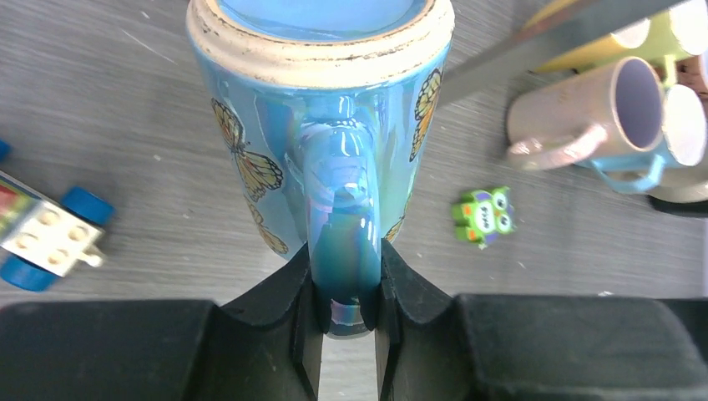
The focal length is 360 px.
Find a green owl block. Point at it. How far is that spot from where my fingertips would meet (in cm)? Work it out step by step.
Where the fingertips would meet: pixel (347, 246), depth ≈ 14.9 cm
Green owl block: pixel (482, 215), depth ≈ 36.3 cm
Ahead = object depth - fingertip depth = 36.3 - 14.9 = 21.4 cm
Right of the fingertips ≈ 13.3 cm
Down from the fingertips ≈ -0.5 cm
Straight-line distance = sqrt(ahead^2 + right^2 + down^2) = sqrt(21.4^2 + 13.3^2 + (-0.5)^2) = 25.2 cm
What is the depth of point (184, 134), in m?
0.263
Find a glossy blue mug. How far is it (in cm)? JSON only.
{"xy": [677, 154], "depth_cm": 36.1}
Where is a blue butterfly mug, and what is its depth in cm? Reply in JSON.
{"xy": [321, 68], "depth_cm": 9.0}
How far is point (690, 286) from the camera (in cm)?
58.0
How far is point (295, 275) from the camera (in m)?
0.102
